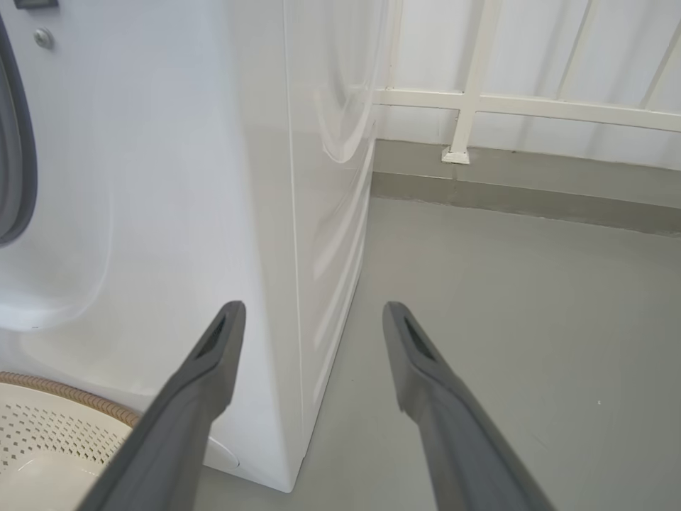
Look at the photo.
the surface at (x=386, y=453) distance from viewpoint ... 44.5 cm
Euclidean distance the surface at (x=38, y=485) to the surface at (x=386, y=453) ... 44.6 cm
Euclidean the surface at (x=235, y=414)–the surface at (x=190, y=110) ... 23.9 cm
